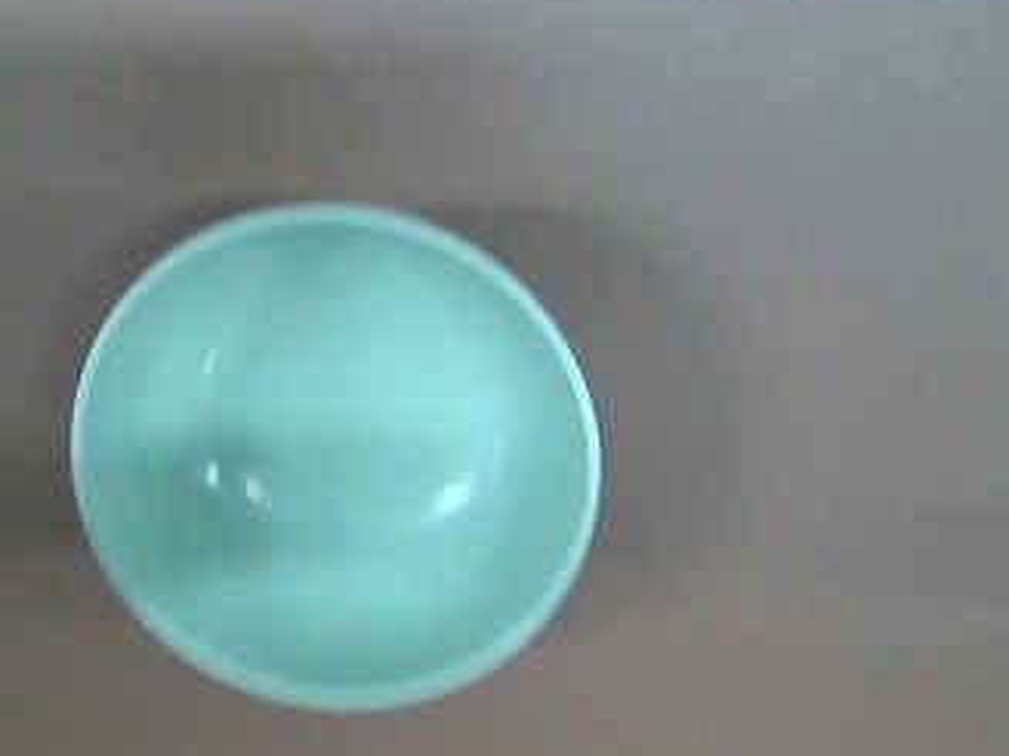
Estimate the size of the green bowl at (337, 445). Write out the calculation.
Real size ≈ 14.2 cm
Opposite edges: (72, 456), (597, 456)
Size in the image = 597 - 72 = 525 px
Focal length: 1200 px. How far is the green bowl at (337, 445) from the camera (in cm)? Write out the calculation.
Distance = focal length · real size / size in the image = 1200 · 14.2 / 525 = 32.5 cm
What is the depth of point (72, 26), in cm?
31.2
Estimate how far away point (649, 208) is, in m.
0.323
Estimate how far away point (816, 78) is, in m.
0.306
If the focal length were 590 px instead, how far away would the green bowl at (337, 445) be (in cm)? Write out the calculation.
Distance = focal length · real size / size in the image = 590 · 14.2 / 525 = 16.0 cm
